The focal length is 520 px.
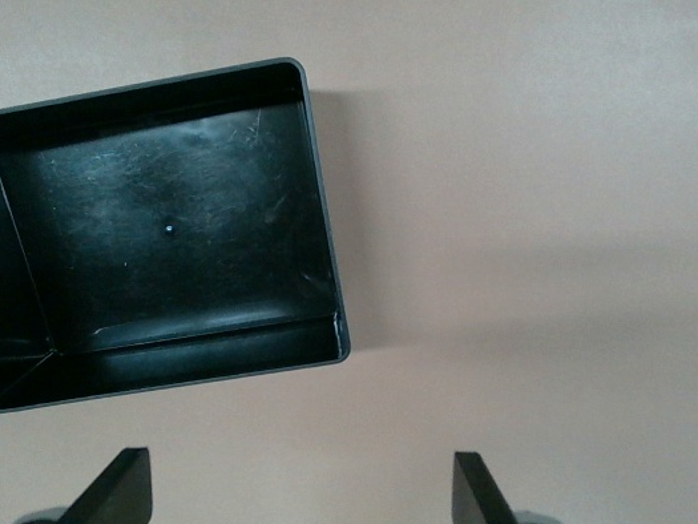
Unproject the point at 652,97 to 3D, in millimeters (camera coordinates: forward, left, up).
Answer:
(479, -279, 151)

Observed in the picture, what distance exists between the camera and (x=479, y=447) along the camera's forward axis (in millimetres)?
545

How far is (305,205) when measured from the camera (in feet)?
1.619

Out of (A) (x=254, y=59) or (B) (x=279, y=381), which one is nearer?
(A) (x=254, y=59)

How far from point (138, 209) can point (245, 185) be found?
0.106 m

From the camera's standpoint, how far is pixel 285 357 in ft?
1.445

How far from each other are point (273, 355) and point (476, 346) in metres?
0.210

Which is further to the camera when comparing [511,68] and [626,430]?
[626,430]

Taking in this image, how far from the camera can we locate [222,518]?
0.559 m

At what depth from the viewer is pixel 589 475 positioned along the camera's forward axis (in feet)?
1.809

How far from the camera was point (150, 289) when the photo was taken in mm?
509

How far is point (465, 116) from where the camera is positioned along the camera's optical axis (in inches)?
18.93

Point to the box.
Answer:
(327, 241)

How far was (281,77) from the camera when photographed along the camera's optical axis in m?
0.416

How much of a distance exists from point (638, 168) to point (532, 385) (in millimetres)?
236

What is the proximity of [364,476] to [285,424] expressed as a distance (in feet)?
0.344

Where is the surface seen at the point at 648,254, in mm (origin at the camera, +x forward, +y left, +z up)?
(506, -293, 7)

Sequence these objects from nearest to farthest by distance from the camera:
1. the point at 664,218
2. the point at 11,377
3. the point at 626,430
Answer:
the point at 11,377, the point at 664,218, the point at 626,430
